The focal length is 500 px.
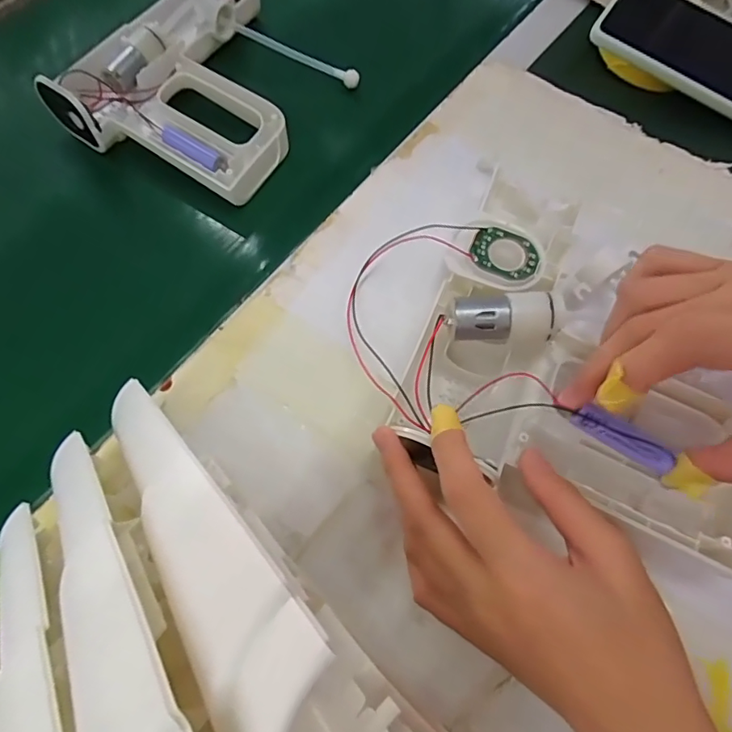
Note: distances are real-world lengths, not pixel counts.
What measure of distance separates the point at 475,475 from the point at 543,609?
0.053m

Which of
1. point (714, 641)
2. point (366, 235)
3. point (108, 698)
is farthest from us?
point (366, 235)

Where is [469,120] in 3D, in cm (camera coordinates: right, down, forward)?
(7.9, -18.9, 38.3)

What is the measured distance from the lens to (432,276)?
307 millimetres

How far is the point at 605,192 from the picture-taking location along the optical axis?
0.357 meters

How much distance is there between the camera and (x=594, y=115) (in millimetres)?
386

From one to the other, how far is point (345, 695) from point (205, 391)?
0.624 ft

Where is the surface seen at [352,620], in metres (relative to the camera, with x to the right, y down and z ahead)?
(-0.007, 0.125, 0.243)

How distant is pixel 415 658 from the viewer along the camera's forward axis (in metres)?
0.241

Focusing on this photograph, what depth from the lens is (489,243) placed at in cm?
29.4

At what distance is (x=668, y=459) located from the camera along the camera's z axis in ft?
0.745

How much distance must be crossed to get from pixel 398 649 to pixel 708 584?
0.158 meters

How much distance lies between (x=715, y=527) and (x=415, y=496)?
0.152 metres

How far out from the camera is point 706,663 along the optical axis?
239 millimetres

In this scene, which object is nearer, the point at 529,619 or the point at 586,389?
the point at 529,619

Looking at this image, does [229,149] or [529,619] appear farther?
[229,149]

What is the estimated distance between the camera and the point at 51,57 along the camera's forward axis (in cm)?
61.8

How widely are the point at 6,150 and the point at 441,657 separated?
0.820m

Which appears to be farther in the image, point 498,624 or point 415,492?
point 415,492

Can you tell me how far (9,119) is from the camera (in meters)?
0.658

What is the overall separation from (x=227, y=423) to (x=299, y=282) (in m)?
0.102

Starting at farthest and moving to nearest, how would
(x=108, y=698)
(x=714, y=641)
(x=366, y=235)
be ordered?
(x=366, y=235) → (x=714, y=641) → (x=108, y=698)

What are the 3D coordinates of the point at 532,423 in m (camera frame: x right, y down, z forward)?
(0.093, 0.032, 0.277)
